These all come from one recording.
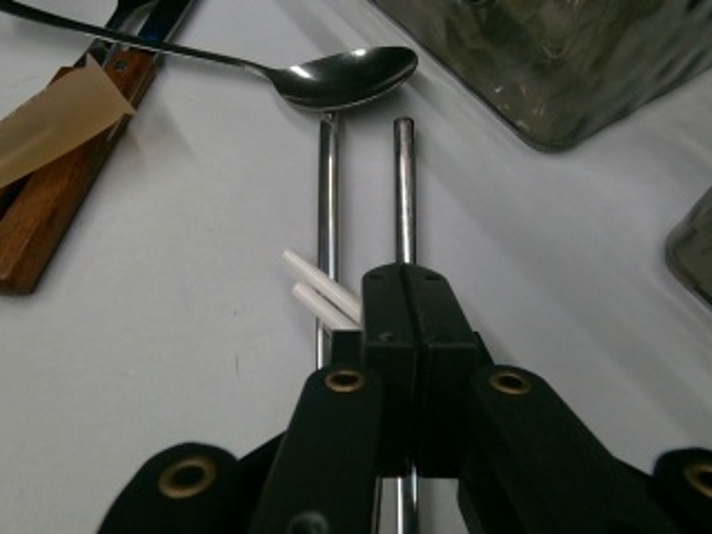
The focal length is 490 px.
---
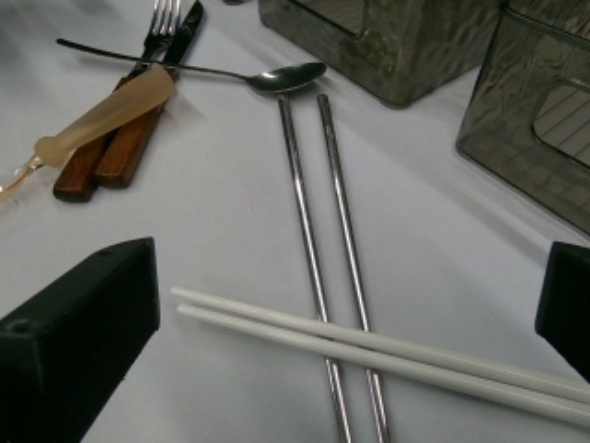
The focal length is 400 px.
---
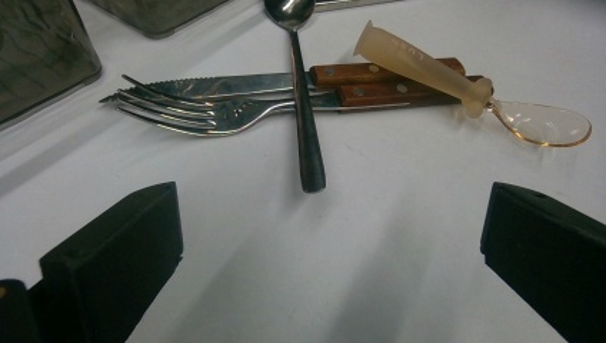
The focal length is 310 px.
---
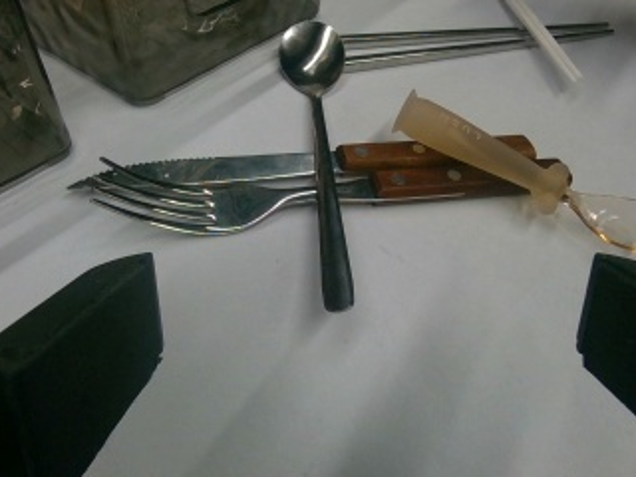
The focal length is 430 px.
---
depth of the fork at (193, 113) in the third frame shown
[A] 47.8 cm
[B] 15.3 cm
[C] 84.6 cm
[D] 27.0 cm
[B] 15.3 cm
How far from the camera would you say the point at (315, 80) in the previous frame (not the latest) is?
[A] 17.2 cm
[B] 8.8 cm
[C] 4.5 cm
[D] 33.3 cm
[A] 17.2 cm
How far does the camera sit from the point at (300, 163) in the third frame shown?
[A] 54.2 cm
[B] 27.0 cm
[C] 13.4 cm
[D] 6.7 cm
[C] 13.4 cm
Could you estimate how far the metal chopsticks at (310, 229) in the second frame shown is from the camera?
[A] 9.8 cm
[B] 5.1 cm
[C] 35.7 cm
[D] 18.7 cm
[D] 18.7 cm
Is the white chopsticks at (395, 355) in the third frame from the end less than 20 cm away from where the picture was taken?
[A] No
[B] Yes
[B] Yes
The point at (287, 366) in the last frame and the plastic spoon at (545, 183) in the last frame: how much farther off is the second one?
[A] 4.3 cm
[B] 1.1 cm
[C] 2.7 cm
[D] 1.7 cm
[A] 4.3 cm
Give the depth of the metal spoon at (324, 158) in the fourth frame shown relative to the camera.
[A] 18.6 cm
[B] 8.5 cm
[A] 18.6 cm
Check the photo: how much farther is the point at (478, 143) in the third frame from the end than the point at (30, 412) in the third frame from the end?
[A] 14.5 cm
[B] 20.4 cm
[A] 14.5 cm
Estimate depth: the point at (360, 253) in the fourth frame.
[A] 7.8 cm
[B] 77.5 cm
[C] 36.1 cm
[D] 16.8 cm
[D] 16.8 cm
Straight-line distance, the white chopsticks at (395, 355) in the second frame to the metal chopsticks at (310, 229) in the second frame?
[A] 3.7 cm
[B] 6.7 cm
[B] 6.7 cm
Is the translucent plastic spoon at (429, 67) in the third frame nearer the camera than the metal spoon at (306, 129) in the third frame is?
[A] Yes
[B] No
[B] No
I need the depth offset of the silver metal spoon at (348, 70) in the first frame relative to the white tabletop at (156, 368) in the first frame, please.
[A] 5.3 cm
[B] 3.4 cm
[B] 3.4 cm
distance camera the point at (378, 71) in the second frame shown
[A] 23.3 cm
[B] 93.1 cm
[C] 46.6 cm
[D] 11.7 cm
[A] 23.3 cm
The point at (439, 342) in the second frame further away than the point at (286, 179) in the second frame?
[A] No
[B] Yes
[A] No
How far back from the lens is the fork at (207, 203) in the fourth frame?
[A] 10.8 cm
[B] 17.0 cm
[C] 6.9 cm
[B] 17.0 cm
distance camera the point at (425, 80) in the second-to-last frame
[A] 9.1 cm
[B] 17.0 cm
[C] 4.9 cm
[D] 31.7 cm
[B] 17.0 cm
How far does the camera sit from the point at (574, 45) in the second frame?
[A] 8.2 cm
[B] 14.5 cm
[B] 14.5 cm
